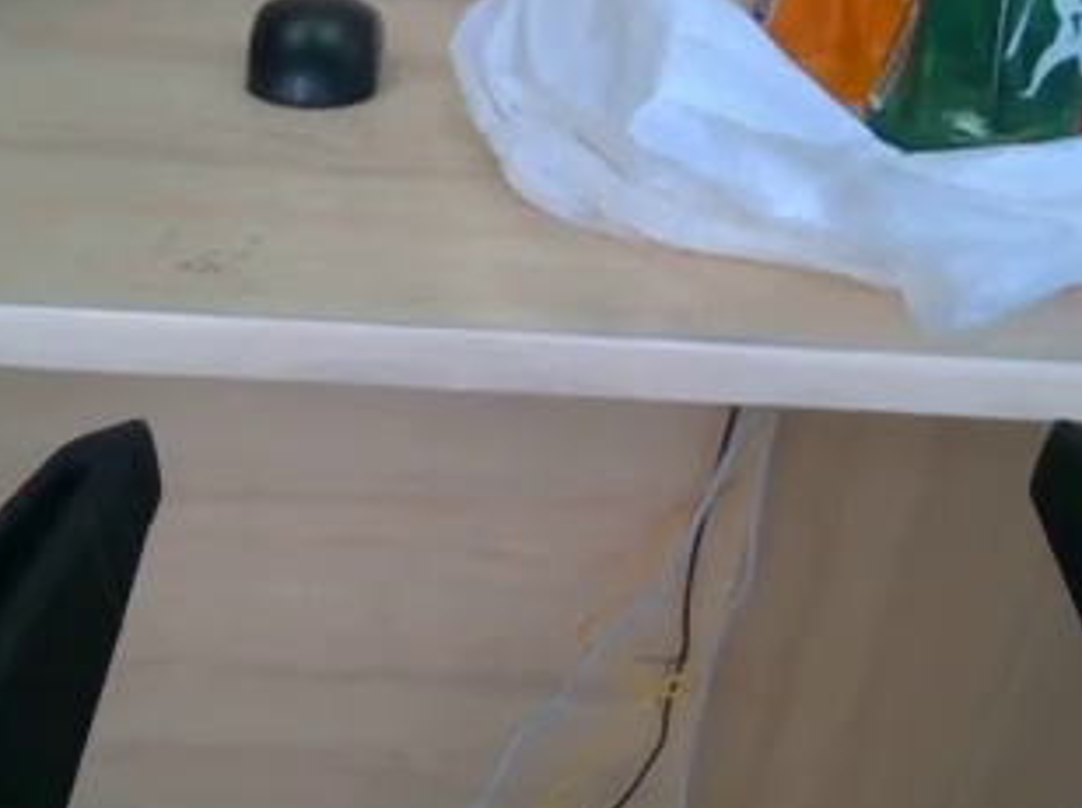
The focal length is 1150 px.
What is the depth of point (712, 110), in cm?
27.1
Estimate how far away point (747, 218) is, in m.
0.31
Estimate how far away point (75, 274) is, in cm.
31.4
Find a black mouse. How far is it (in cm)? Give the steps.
Position in the image: (316, 40)
Edge pixels: (250, 48), (379, 48)
Apparent size = 379 - 250 = 129 px
Real size ≈ 5.0 cm
Distance = focal length * real size / apparent size = 1150 * 5.0 / 129 = 44.6 cm
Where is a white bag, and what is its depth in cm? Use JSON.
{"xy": [674, 138], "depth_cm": 27.6}
